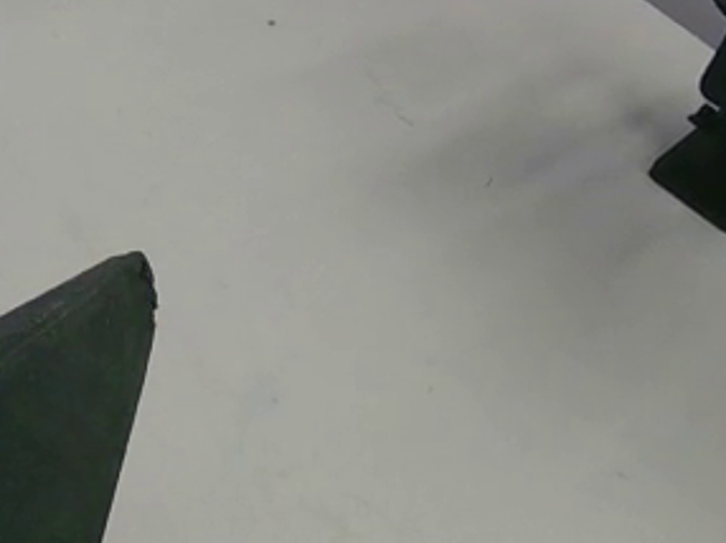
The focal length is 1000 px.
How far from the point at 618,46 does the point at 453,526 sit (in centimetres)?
42.6

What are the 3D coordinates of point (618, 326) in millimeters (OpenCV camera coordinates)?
(143, 30, 554)

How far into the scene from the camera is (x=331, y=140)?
60.3cm

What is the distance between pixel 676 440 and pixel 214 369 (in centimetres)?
23.7

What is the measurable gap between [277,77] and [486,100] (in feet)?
0.459

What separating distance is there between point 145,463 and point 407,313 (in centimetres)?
15.4

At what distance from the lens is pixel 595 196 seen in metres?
0.619

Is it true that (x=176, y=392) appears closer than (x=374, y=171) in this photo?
Yes

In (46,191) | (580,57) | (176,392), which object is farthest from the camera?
(580,57)

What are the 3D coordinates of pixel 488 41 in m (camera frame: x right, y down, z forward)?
(0.091, -0.166, 0.702)

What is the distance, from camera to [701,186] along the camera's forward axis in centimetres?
63.8

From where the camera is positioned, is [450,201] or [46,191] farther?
[450,201]

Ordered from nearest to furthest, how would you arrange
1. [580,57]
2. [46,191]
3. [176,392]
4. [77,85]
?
[176,392]
[46,191]
[77,85]
[580,57]

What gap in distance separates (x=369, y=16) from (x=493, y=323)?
0.267 meters

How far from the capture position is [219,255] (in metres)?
0.530

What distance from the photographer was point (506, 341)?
1.744ft

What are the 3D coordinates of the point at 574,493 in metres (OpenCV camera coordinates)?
(0.102, 0.105, 0.482)

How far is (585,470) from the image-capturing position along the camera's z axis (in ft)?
1.609

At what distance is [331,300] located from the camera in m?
0.526

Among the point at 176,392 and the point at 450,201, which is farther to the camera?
the point at 450,201

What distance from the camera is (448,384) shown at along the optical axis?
50.8 centimetres

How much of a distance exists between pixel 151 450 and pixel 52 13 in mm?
308

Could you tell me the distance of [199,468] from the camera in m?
0.454
